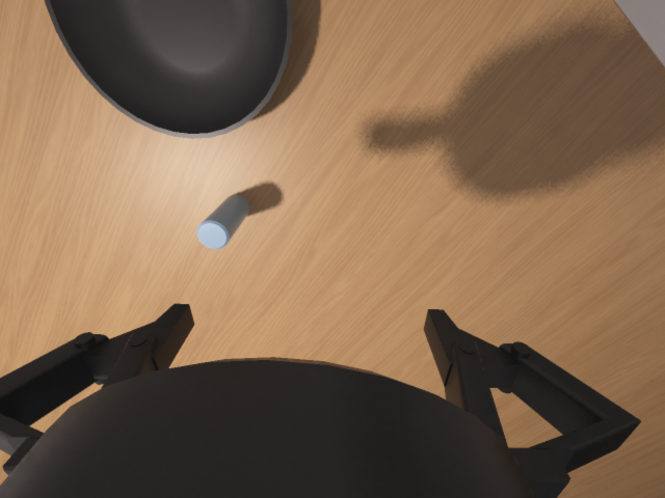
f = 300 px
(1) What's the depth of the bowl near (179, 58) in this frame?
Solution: 19.9 cm
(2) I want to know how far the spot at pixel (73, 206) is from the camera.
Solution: 25.1 cm
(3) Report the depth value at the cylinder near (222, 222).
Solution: 19.8 cm
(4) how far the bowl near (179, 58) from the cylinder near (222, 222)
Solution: 11.3 cm
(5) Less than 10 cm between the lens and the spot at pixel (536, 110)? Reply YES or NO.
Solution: NO
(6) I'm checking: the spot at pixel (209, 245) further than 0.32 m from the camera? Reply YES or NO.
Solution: NO
